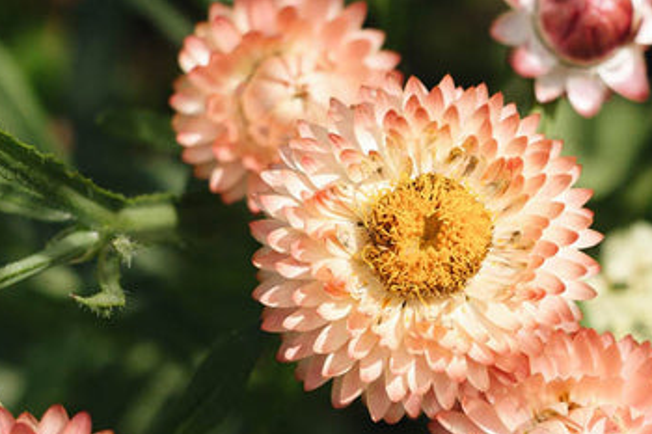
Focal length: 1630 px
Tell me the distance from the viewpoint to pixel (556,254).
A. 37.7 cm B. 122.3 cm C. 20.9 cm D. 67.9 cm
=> C.
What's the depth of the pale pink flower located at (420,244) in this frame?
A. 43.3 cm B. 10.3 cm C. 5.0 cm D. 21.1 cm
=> D.
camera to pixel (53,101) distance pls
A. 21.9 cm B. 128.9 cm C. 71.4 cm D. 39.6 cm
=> D.
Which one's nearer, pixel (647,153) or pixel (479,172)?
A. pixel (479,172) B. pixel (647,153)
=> A.
